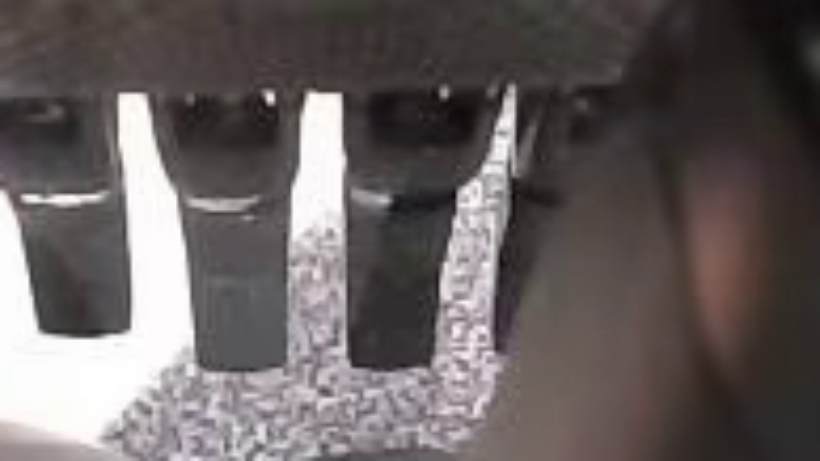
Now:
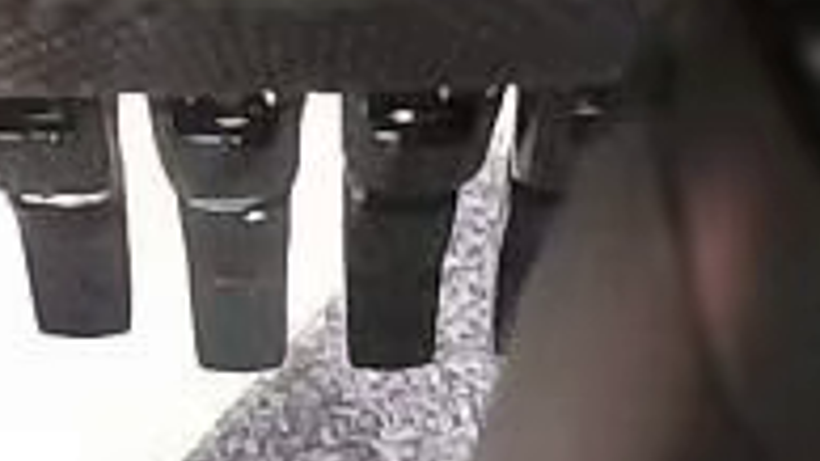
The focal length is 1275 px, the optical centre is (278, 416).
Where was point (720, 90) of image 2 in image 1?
on the gripper
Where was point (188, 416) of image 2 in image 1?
hidden
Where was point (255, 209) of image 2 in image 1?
on the gripper
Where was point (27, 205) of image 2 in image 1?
on the gripper
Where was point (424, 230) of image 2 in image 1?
on the gripper
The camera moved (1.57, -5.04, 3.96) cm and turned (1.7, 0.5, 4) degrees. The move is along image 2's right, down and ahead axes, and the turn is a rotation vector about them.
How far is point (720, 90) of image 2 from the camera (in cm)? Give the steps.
Match in image 1: it moves with the camera, so can't triangulate
Estimated depth ≈ 5.8 cm
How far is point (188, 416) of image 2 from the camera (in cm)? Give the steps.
Match in image 1: hidden, so can't triangulate
Estimated depth ≈ 44.0 cm
